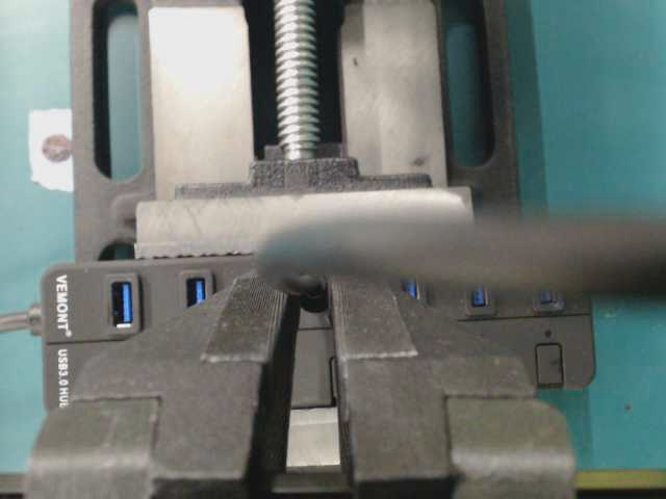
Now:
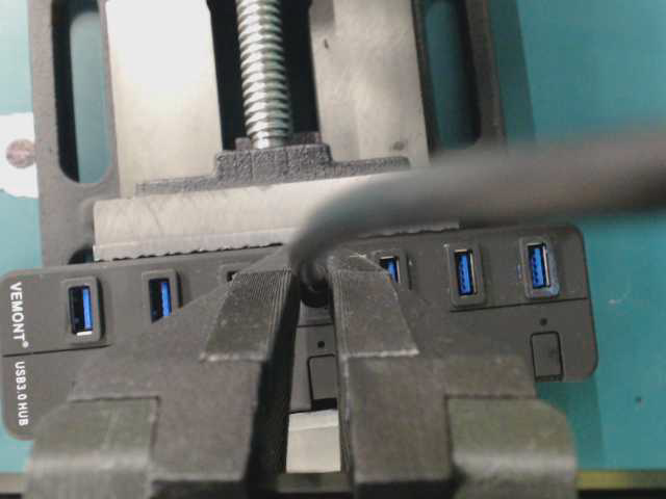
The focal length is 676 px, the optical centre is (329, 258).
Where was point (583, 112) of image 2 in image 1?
[590, 136]
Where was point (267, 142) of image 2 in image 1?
[299, 154]
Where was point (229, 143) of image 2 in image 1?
[259, 151]
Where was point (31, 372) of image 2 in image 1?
[73, 360]
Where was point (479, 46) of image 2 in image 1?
[496, 69]
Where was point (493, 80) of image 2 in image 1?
[508, 102]
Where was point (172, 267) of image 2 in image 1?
[208, 268]
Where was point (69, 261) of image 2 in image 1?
[100, 254]
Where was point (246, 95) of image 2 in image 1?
[280, 108]
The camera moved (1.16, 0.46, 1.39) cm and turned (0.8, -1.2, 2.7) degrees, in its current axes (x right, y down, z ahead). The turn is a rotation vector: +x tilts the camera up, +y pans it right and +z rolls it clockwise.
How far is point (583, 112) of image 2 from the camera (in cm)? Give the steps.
Same point in image 1: (590, 136)
Lens distortion: small
With the camera's turn undone = (590, 136) rotated by (-0.8, 1.2, -2.7) degrees = (600, 132)
Shift in y = 132 − 112 = 20 px
Pixels from centre = 132 − 258 = -126 px
Depth = (focal length × move down − pixels from centre × move ahead) / shift = (676 × 0.46 − (-126) × 1.39) / 20 = (310.96 − (-175.14)) / 20 = 486.1 / 20 = 24.3 cm
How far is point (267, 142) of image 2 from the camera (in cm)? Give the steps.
Same point in image 1: (299, 154)
Lens distortion: small
With the camera's turn undone = (299, 154) rotated by (-0.8, 1.2, -2.7) degrees = (309, 165)
Shift in x = 309 − 267 = 42 px
Pixels from centre = 309 − 329 = -20 px
Depth = (focal length × move right − pixels from centre × move ahead) / shift = (676 × 1.16 − (-20) × 1.39) / 42 = (784.16 − (-27.8)) / 42 = 811.96 / 42 = 19.3 cm
